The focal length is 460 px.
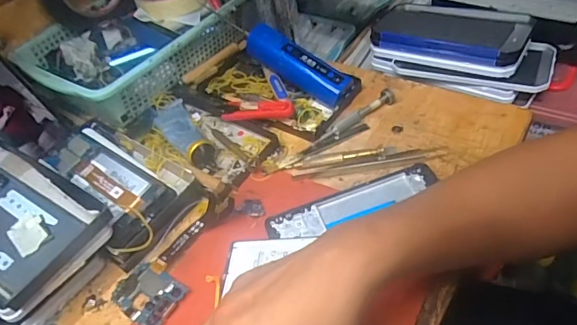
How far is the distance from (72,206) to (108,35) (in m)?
0.277

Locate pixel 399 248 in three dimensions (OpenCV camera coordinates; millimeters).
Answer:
(66, 51, 271)

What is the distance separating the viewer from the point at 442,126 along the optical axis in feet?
1.559

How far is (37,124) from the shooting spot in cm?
50.3

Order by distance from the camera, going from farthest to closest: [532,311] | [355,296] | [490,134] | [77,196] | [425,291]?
1. [532,311]
2. [490,134]
3. [77,196]
4. [425,291]
5. [355,296]

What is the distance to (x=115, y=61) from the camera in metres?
0.573

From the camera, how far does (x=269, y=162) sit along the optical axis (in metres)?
0.474

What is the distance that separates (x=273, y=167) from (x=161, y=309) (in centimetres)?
17.1

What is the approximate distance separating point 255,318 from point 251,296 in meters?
0.017

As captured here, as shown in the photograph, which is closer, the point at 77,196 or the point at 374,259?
the point at 374,259

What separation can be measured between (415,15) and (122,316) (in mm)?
472

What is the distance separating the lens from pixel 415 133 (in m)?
0.479

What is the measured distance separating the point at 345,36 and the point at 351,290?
0.614 meters

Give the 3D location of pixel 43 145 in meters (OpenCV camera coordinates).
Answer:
(-0.263, -0.018, 0.507)

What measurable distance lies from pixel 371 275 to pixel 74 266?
0.249m

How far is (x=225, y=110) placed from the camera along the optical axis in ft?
1.690

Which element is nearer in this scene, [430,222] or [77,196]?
[430,222]

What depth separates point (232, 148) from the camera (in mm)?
482

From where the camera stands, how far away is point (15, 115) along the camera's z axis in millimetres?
486

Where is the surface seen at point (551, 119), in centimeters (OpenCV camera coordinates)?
(29.0, -4.8, 49.7)

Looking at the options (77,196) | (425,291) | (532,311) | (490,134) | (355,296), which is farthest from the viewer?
(532,311)

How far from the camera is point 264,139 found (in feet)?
1.629
